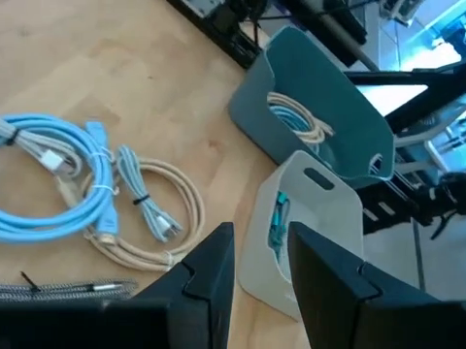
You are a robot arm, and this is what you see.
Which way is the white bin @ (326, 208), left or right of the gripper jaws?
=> Confirmed: right.
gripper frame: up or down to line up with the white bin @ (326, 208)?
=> It's down.
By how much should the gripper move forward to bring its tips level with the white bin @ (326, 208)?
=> 355 millimetres more.
